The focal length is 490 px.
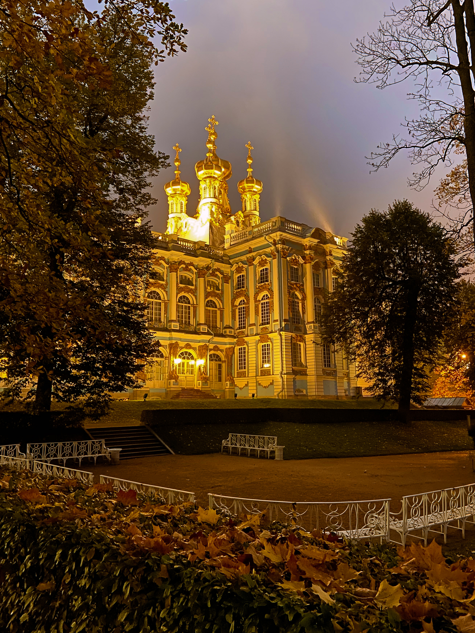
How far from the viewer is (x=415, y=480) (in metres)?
12.5

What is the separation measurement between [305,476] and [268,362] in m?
29.0

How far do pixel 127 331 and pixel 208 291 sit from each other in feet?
97.3

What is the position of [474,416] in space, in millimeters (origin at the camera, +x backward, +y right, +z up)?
(-29994, 14579, -6120)

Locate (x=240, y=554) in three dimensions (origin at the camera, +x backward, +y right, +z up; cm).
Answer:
(-255, 2, -122)

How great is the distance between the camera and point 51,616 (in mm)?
3225

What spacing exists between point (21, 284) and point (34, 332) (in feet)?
13.3

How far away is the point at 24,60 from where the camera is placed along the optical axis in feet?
18.7

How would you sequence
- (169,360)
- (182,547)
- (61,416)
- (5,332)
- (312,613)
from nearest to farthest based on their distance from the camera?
1. (312,613)
2. (182,547)
3. (5,332)
4. (61,416)
5. (169,360)

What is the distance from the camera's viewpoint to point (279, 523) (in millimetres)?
3345

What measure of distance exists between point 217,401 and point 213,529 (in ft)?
98.0

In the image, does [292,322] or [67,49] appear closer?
[67,49]

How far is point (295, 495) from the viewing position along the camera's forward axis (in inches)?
404

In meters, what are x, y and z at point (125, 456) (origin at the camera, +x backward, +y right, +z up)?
(-17.44, -3.95, -4.93)

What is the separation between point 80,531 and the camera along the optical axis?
10.3 ft

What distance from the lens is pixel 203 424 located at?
73.2ft

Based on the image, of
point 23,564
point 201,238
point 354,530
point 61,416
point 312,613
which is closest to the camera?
point 312,613

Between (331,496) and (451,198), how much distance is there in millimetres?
8873

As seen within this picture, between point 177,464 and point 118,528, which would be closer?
point 118,528

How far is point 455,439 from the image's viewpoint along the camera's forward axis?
2356cm

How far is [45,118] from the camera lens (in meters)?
8.23

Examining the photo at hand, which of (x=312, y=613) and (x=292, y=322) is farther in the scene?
(x=292, y=322)

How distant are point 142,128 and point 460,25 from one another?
1072cm
